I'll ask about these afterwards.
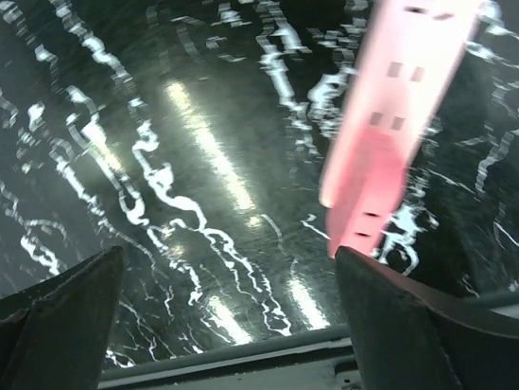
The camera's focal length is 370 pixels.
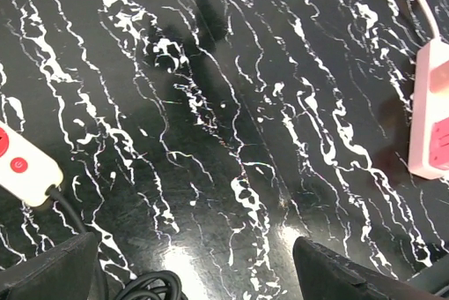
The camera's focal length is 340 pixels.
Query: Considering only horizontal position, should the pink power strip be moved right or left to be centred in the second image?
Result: Left
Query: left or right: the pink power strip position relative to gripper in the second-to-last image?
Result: Right
